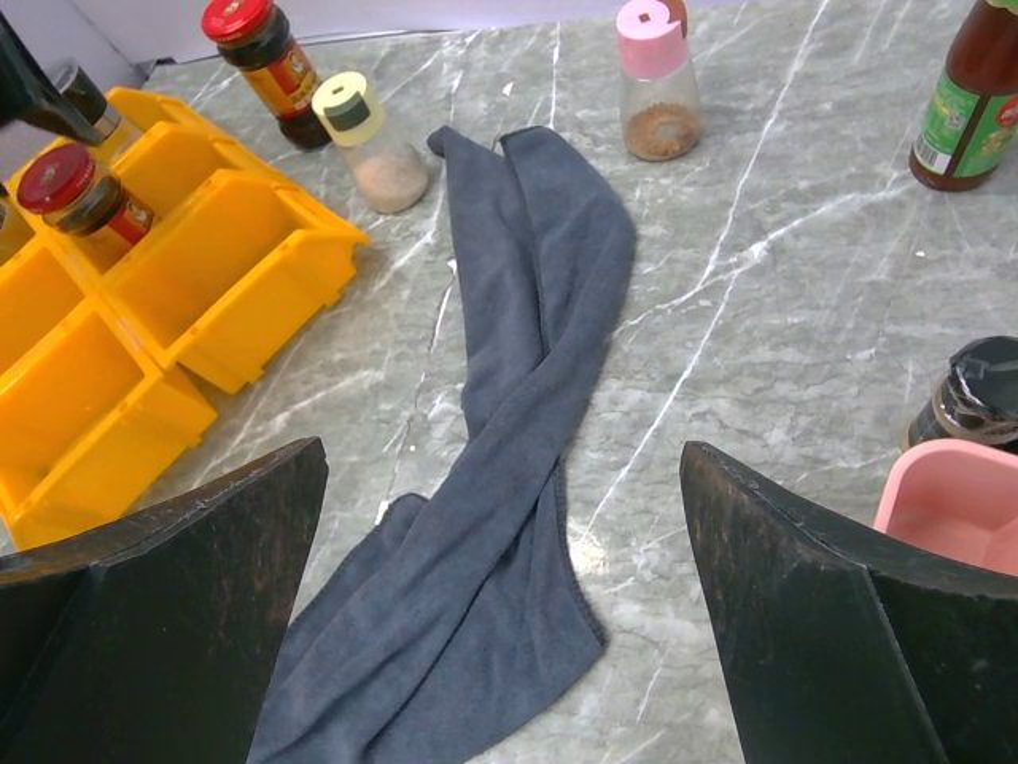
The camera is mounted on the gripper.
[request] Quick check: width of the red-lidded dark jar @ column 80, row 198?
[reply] Looks like 5.9 cm.
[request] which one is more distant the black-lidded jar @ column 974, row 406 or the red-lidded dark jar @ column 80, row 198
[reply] The red-lidded dark jar is further away.
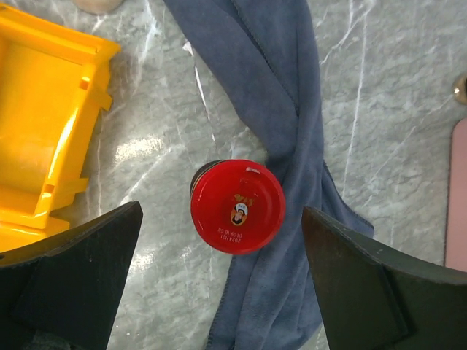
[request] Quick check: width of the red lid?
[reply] Looks like 6.5 cm.
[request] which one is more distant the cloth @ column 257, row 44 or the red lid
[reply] The cloth is further away.
